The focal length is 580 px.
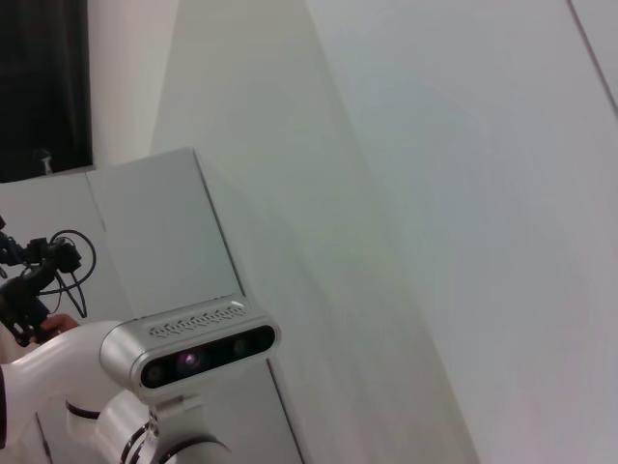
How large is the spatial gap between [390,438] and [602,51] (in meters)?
0.964

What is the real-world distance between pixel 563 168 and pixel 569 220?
0.049 metres

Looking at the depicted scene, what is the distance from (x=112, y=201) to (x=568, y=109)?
4.913ft

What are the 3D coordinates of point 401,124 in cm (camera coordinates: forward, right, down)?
(74.2, 10.9, -13.8)

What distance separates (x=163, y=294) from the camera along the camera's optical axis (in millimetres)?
1751

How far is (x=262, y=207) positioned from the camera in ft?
4.910

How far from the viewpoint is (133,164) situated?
71.16 inches

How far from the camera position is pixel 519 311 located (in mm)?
635

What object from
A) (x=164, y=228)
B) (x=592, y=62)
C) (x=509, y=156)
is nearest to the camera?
(x=592, y=62)

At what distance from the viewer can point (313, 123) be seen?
111.5 cm

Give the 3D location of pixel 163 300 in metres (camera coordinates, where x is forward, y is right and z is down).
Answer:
(1.749, -0.453, 0.199)

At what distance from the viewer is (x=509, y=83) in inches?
22.13

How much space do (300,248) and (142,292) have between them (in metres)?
0.620

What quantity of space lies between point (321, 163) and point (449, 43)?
536 mm

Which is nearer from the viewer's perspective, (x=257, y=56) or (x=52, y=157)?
(x=257, y=56)

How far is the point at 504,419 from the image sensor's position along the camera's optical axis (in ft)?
2.357

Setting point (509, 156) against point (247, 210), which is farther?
point (247, 210)

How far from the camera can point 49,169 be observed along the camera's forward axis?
3.699m

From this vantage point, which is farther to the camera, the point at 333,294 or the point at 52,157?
the point at 52,157

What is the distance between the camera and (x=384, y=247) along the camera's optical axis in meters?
1.026

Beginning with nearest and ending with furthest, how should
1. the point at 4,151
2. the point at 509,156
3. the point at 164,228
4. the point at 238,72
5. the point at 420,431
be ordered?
the point at 509,156 < the point at 420,431 < the point at 238,72 < the point at 164,228 < the point at 4,151

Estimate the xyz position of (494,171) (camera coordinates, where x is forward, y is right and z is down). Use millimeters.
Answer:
(609, 186, -64)

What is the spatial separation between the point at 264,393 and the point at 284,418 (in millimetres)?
101
